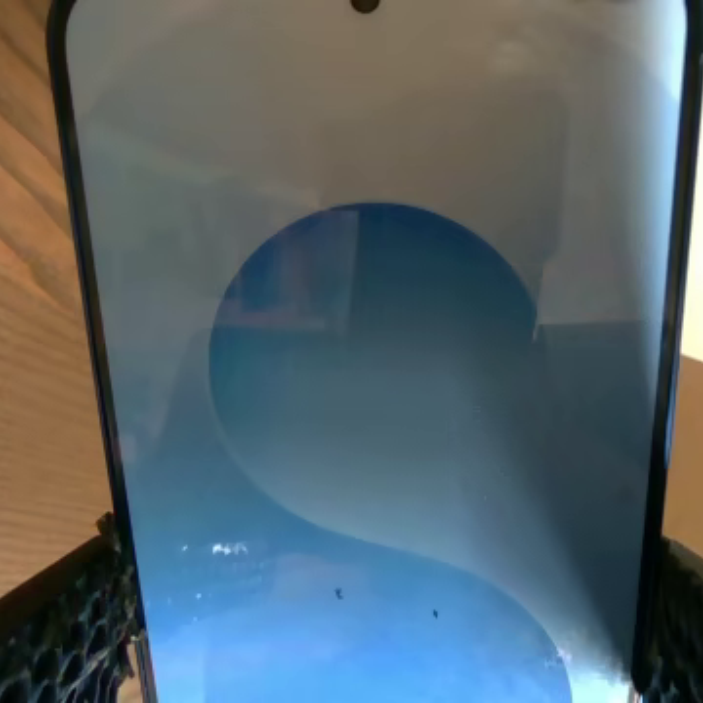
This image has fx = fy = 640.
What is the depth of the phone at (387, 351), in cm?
7.9
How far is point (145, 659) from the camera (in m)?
0.088
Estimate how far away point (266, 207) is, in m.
0.073
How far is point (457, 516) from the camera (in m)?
0.083
